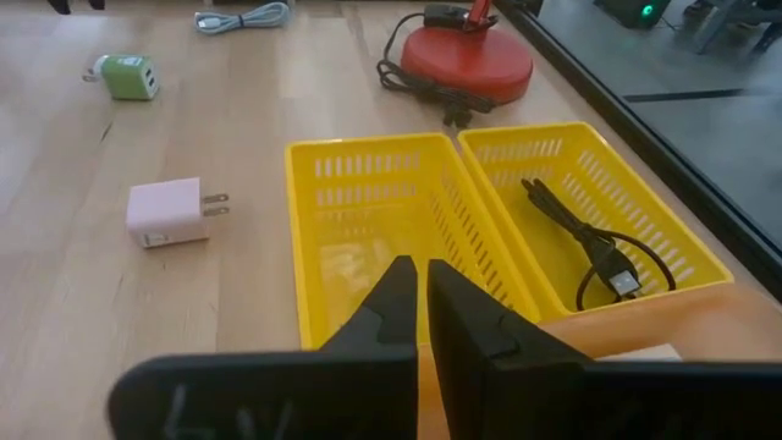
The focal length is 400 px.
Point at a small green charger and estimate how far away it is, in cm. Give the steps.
Location: (126, 72)
Edge pixels: (121, 55), (121, 99)
Size in pixels = 99 - 55 = 44 px
Actual size ≈ 3.9 cm
Depth = focal length × actual size / size in pixels = 400 × 3.9 / 44 = 35.5 cm
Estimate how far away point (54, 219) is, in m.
0.273
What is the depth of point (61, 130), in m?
0.336
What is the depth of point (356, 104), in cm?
40.7
